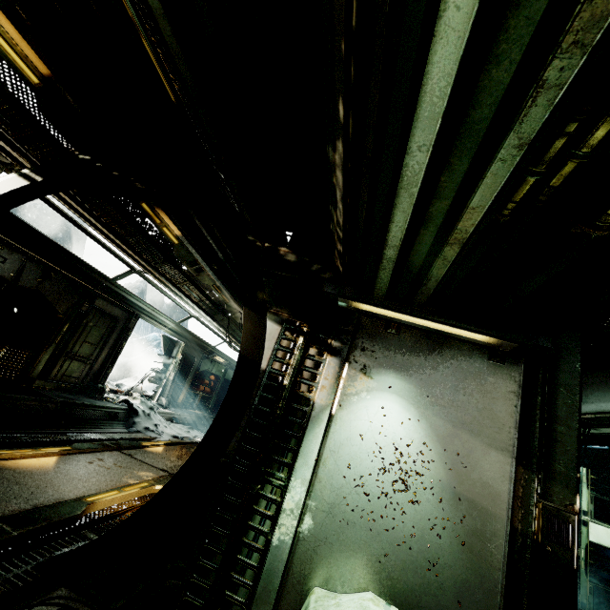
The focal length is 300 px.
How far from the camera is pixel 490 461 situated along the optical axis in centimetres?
262

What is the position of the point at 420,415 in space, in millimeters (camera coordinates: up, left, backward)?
(-1017, -1070, -2818)

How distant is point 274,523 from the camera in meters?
2.62

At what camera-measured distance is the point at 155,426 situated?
9.54m

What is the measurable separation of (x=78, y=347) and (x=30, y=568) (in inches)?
277

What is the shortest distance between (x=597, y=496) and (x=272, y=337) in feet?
48.8

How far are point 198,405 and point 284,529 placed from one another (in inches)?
586

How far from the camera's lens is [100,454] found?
19.8 feet

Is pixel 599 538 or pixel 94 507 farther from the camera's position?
pixel 599 538

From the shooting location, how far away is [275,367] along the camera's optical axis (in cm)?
314

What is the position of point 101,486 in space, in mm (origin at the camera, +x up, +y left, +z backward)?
(-2777, 3112, -4664)

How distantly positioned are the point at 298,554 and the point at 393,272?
2435mm

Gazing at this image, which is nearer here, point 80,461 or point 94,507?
point 94,507

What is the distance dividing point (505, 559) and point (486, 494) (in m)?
0.44

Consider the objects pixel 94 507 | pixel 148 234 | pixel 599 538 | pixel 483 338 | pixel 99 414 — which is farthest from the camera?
pixel 599 538

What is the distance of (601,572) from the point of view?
1034 centimetres

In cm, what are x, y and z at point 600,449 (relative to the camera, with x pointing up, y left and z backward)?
(-470, -964, -994)

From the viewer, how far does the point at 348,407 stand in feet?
9.55

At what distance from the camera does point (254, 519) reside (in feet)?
8.70

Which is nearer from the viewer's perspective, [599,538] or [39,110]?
[39,110]

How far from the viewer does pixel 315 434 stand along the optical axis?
2.83 m

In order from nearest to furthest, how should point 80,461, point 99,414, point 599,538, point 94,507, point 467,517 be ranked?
point 467,517 → point 94,507 → point 80,461 → point 99,414 → point 599,538

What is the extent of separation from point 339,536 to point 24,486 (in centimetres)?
413
